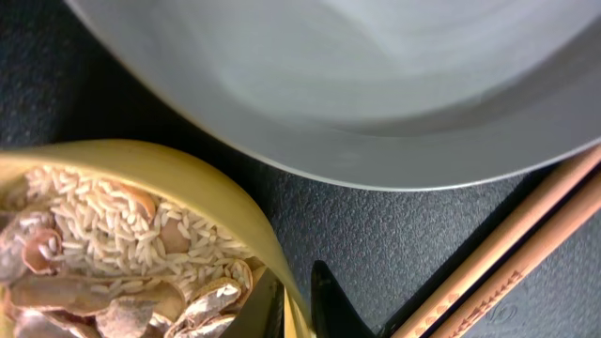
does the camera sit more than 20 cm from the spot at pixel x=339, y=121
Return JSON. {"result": false}
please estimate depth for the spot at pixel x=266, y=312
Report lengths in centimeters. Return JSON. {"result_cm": 6.4}
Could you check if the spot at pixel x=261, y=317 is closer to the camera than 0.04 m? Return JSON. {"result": false}
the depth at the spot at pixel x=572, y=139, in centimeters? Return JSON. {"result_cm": 9.1}
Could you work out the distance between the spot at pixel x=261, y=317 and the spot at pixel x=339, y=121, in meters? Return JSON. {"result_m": 0.060}
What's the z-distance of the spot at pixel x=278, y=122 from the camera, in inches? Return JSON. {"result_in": 3.6}
